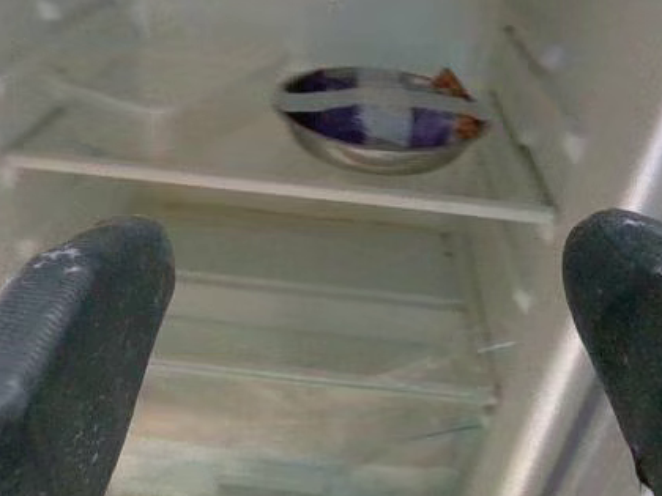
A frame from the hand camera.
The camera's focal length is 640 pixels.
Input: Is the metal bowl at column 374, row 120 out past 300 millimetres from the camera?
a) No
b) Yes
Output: b)
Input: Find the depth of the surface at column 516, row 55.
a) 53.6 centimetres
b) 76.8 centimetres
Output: a)
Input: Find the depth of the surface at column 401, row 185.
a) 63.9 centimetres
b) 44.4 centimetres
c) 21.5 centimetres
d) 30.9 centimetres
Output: b)
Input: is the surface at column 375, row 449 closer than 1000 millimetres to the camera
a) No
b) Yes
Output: b)
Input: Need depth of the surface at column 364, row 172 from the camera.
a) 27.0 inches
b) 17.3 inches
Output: b)
